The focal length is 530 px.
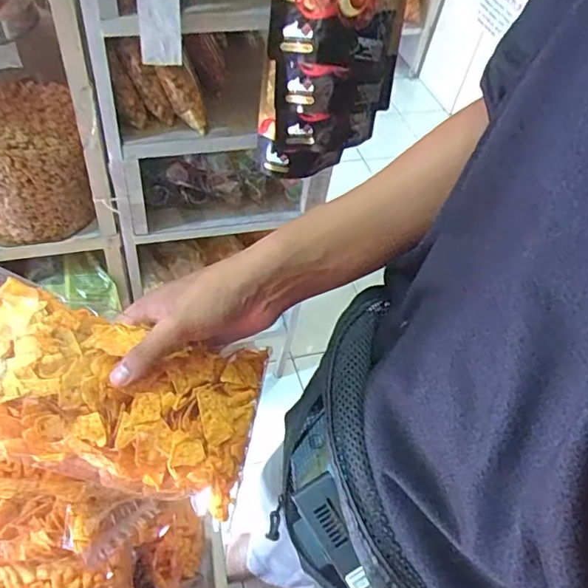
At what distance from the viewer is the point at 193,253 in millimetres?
1166

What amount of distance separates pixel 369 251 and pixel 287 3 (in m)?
0.42

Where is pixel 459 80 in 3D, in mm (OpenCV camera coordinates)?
(713, -925, 2488)

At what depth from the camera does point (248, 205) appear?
1.04 meters

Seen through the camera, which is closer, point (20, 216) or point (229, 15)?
point (229, 15)

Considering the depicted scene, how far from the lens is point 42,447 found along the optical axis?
0.34 m

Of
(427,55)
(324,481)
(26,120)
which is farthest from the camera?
(427,55)

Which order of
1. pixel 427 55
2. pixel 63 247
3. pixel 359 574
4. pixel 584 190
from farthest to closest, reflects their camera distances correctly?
pixel 427 55 → pixel 63 247 → pixel 359 574 → pixel 584 190

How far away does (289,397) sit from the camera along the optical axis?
42.98 inches

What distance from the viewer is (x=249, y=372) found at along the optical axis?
39.6cm

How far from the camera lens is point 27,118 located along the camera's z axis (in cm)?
85.6

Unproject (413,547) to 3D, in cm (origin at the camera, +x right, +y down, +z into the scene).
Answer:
(6.6, 14.0, 28.6)

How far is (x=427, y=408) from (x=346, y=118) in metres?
0.59

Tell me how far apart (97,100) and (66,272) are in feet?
1.19

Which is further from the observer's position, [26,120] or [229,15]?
[26,120]

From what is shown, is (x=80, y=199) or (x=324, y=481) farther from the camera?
(x=80, y=199)

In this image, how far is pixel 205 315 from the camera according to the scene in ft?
1.14

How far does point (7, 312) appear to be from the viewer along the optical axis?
0.35 m

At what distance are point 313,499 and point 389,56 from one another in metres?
0.60

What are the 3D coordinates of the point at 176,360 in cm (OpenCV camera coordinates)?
(-8.4, 4.8, 37.1)

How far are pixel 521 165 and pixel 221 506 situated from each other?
28.1 cm

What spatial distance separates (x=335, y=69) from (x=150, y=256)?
563 mm

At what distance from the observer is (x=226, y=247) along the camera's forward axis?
1.22 metres
